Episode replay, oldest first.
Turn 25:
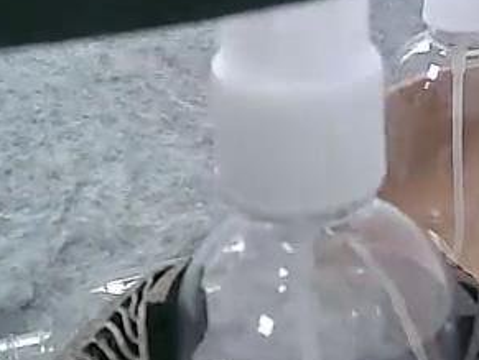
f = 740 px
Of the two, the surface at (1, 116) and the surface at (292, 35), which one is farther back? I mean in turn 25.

The surface at (1, 116)

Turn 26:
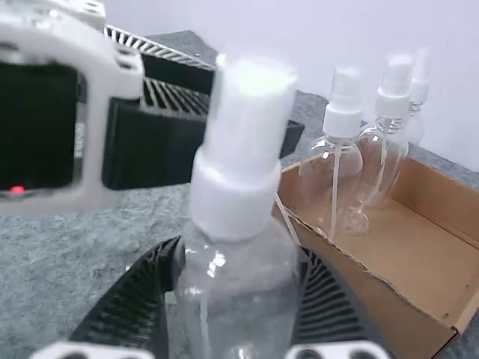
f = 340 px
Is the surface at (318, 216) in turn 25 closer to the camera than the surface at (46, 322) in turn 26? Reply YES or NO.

YES

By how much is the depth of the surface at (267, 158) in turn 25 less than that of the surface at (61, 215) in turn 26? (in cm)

18.1cm

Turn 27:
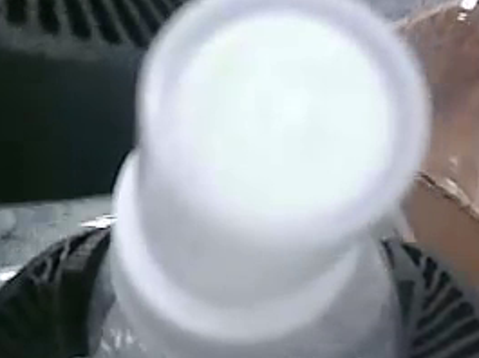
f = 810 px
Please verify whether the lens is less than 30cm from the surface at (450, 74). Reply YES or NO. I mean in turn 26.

NO

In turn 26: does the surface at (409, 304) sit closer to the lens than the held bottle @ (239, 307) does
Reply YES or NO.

NO

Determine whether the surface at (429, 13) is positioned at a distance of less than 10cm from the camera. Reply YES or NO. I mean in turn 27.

NO

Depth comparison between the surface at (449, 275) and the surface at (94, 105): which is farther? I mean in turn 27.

The surface at (449, 275)

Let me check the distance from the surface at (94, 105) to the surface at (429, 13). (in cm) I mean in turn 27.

16.4cm

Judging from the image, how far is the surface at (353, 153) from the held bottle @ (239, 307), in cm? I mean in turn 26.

15.0cm

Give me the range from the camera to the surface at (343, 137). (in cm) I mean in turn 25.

9.6cm

